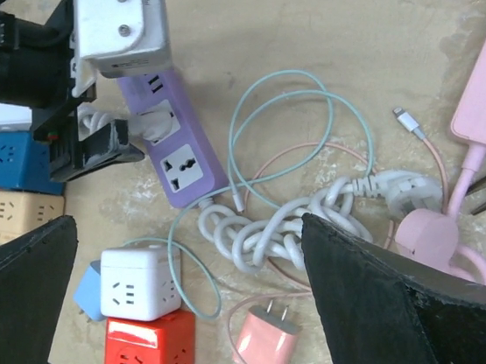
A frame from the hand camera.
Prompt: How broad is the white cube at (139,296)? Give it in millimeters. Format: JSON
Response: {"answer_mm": 61}

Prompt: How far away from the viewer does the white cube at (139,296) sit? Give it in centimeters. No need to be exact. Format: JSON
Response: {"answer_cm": 31}

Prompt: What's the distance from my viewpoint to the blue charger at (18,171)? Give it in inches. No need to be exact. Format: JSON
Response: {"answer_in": 15}

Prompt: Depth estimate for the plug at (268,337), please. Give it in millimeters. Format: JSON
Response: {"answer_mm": 293}

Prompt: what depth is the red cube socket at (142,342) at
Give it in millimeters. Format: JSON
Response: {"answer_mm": 305}

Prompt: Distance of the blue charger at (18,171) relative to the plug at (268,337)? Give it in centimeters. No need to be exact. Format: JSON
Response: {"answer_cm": 28}

